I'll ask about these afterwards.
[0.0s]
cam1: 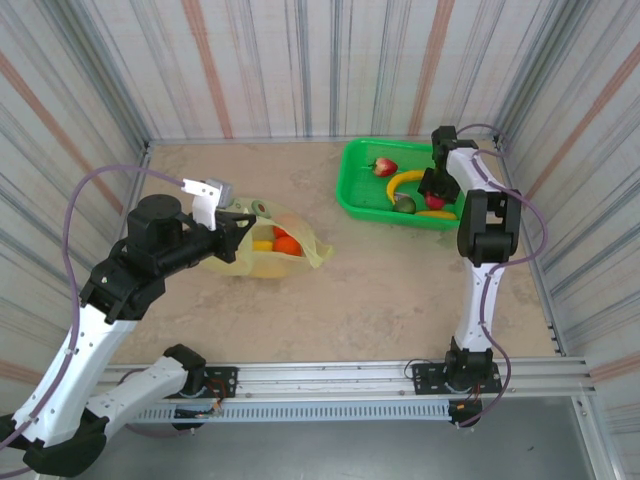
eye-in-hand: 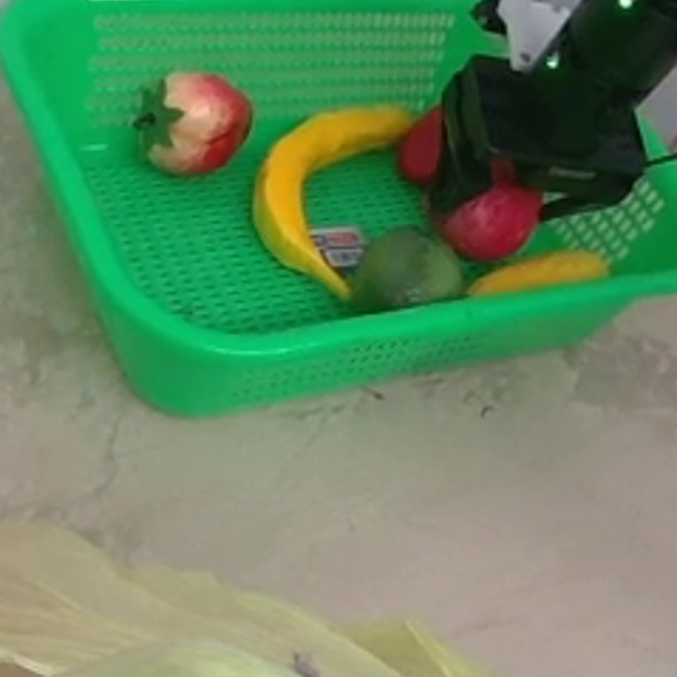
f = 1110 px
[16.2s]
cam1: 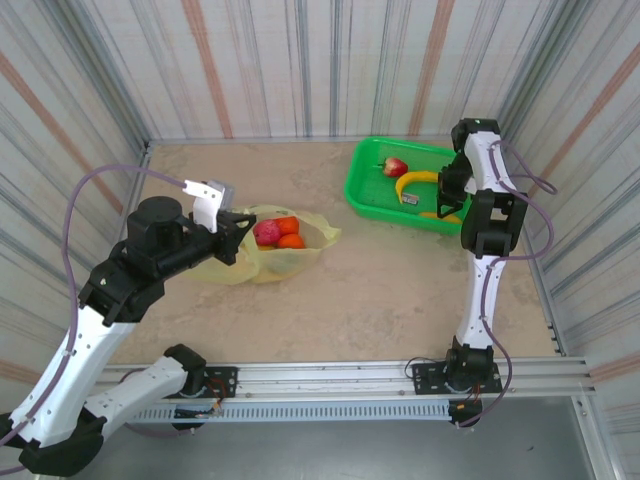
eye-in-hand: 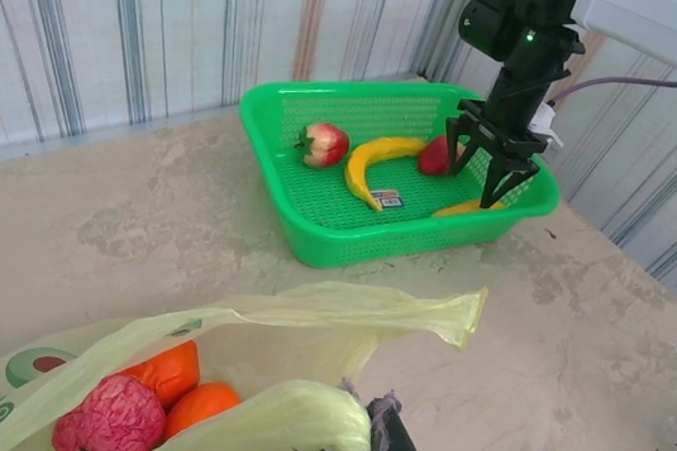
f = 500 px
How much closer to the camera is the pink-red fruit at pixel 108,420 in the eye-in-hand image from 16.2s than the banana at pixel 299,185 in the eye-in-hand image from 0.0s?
315 millimetres.
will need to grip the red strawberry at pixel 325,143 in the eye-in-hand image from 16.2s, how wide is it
About 58 millimetres.
